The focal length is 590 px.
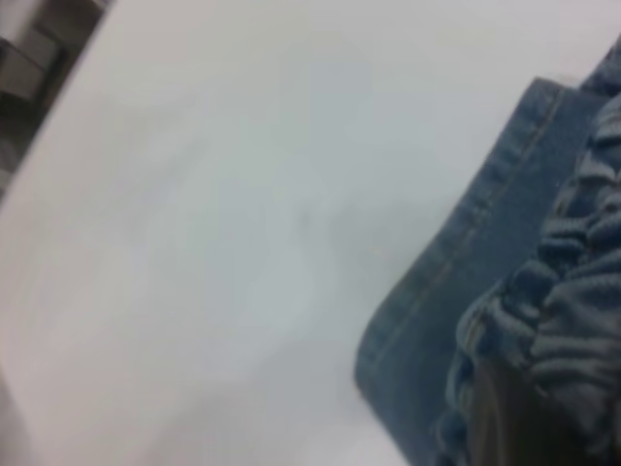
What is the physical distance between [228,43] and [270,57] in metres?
0.07

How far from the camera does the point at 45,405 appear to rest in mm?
510

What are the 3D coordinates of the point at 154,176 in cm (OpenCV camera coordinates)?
(-13.6, -5.6, 53.5)

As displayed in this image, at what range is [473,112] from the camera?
1.111 feet

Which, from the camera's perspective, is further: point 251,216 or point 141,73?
point 141,73

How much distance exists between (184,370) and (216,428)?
0.187ft

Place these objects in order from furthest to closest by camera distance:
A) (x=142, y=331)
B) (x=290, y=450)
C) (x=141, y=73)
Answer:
(x=141, y=73) → (x=142, y=331) → (x=290, y=450)

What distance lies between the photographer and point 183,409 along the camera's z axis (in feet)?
1.31

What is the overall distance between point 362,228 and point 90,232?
32.2 cm

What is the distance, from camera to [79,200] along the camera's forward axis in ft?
2.00

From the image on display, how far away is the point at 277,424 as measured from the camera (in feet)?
1.13

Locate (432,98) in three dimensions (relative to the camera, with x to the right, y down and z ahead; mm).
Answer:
(77, -85, 362)

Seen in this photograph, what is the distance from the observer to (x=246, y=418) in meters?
0.36

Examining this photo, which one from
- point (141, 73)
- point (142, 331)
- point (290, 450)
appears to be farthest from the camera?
point (141, 73)

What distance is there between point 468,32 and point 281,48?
167mm

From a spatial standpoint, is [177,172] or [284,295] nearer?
[284,295]

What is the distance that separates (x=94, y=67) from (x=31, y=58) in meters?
1.47

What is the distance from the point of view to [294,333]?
0.36 m

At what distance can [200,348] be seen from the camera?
41.3cm

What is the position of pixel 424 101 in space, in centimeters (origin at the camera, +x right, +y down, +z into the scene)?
(7.3, -8.4, 36.5)

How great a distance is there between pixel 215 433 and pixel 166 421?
51mm

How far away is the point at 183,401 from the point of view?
1.323 feet

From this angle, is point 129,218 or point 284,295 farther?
point 129,218
